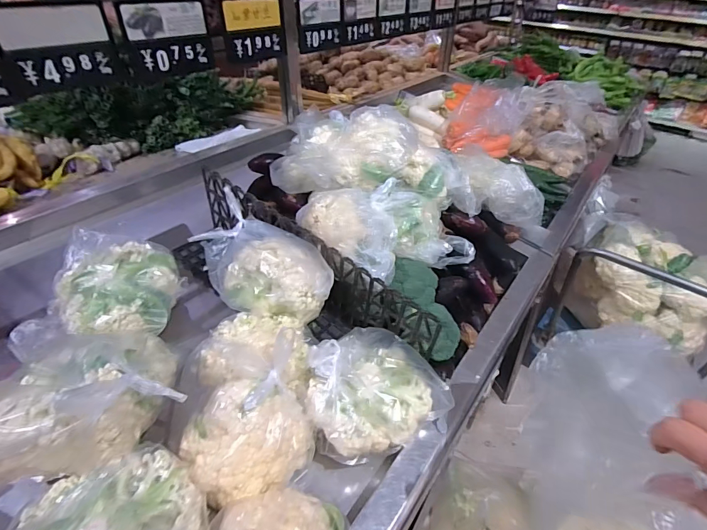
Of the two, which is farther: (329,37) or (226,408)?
(329,37)

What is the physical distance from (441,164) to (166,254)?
60.2 centimetres

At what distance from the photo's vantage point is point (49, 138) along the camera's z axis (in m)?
1.32

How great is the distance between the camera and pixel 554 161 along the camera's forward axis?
1.38 m

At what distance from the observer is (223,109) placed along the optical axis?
1.49 m

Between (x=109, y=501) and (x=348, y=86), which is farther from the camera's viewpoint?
(x=348, y=86)

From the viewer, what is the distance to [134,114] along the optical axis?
1321 millimetres

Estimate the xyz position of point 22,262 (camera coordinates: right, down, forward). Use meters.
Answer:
(-0.686, -0.009, 0.865)

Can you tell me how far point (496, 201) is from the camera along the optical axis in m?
0.89

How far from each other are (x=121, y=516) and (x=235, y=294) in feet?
1.17

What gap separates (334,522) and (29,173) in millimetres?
1236

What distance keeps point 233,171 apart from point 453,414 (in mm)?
883

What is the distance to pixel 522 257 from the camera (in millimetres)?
978

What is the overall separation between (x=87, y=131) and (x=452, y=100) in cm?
128.0

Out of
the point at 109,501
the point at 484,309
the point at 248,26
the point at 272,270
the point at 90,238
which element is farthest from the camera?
the point at 248,26

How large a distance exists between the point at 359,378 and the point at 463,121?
1.04 meters

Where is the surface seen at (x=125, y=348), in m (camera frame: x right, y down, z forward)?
(-0.309, 0.113, 0.561)

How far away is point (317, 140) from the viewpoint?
845 millimetres

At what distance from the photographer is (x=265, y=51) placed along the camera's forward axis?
3.764 feet

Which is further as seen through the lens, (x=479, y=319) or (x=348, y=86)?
(x=348, y=86)

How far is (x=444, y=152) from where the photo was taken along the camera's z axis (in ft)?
2.86

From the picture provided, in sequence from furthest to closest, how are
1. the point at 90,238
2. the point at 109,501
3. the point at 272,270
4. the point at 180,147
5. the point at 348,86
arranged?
the point at 348,86, the point at 180,147, the point at 90,238, the point at 272,270, the point at 109,501

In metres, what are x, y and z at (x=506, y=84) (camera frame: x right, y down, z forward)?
(0.544, -0.639, 1.294)
